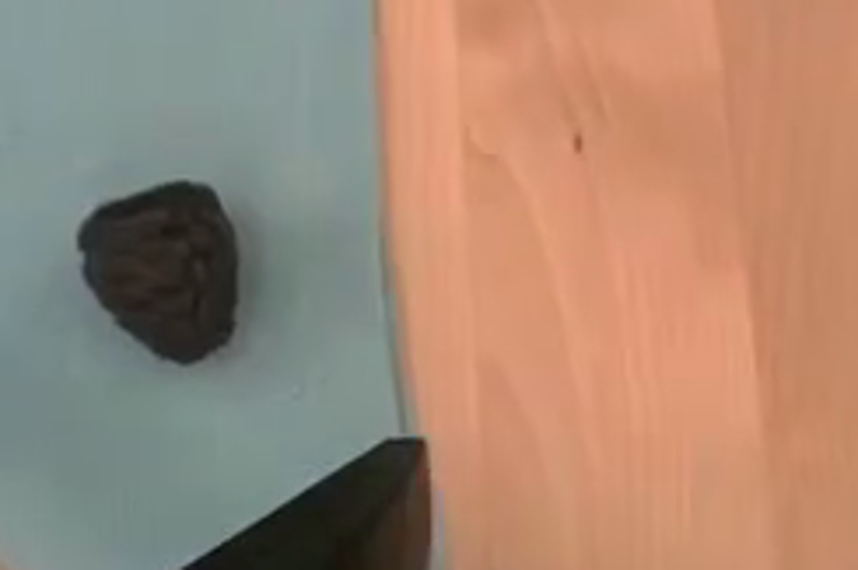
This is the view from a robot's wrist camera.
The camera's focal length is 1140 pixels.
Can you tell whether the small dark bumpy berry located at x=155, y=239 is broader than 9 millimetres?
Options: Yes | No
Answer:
Yes
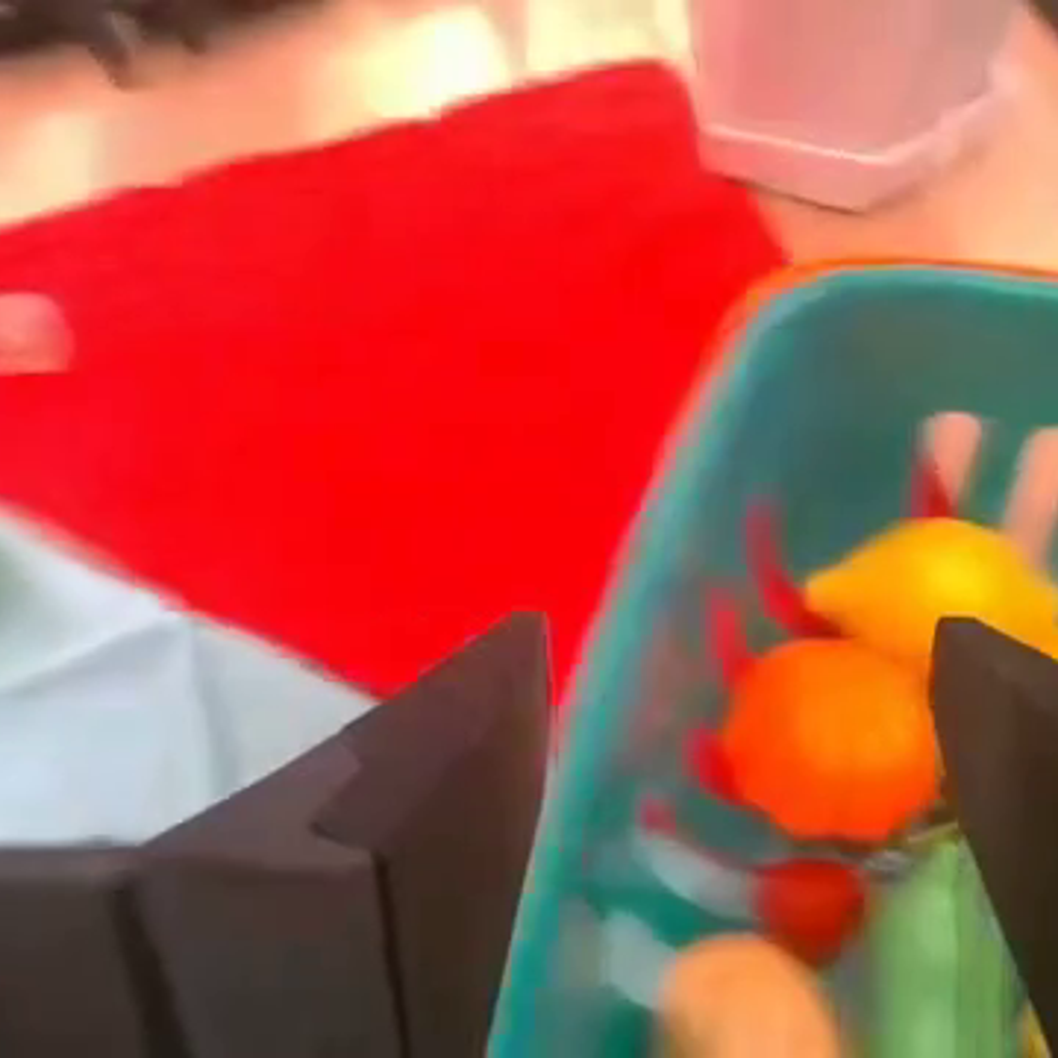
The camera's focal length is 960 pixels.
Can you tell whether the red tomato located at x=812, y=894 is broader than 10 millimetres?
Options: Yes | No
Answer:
Yes
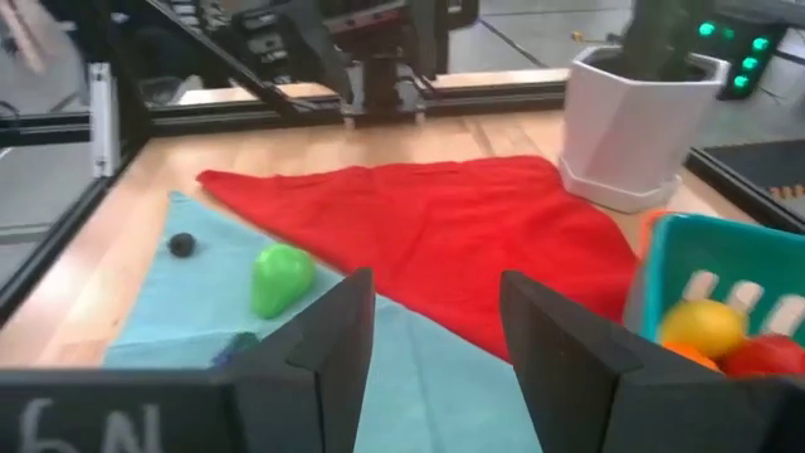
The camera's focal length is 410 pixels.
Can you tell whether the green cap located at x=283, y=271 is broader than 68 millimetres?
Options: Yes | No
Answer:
No
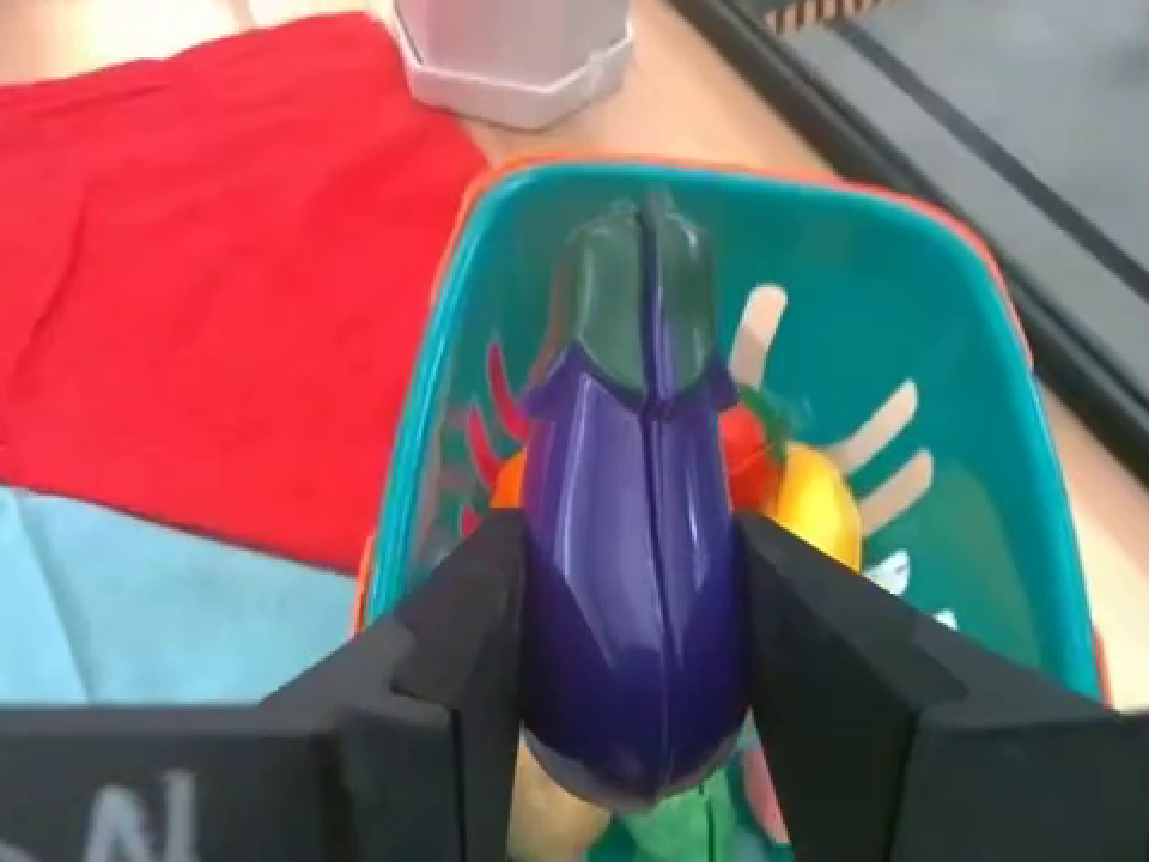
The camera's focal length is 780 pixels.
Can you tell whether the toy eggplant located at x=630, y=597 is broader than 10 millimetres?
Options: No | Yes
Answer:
Yes
